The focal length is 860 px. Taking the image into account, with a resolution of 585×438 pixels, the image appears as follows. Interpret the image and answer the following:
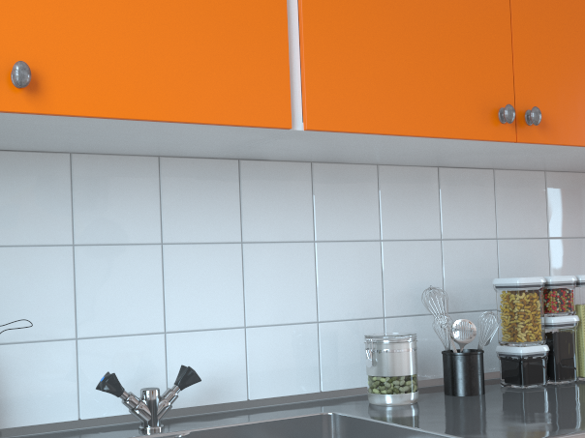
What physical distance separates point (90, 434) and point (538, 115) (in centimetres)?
112

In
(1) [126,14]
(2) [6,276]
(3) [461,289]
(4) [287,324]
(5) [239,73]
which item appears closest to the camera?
(1) [126,14]

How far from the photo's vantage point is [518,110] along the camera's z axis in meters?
1.84

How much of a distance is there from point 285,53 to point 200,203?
1.41 ft

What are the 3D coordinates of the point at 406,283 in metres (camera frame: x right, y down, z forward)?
(0.28, 0.16, 2.10)

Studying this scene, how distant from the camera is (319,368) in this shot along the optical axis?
1.96 meters

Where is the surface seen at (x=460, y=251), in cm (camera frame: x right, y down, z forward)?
(43, 8, 219)

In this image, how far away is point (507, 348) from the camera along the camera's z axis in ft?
6.65

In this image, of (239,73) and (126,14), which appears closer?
(126,14)

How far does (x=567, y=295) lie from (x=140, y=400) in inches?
42.2

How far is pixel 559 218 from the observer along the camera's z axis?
2.38 meters

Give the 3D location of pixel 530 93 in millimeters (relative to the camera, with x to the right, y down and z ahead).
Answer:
(510, -269, 1859)

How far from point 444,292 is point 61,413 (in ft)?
3.25

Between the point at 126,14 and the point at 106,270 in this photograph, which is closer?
the point at 126,14

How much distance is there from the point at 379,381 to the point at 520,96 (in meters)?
0.68

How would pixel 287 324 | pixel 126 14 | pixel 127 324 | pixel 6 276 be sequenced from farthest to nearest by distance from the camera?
pixel 287 324 → pixel 127 324 → pixel 6 276 → pixel 126 14

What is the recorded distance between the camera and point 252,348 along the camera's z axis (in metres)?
1.88

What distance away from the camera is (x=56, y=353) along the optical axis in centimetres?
167

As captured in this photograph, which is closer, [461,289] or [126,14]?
[126,14]

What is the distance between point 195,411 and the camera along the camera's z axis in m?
1.79

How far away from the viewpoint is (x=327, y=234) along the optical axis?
78.7 inches

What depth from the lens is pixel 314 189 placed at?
1992 mm

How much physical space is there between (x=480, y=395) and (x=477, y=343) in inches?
12.1
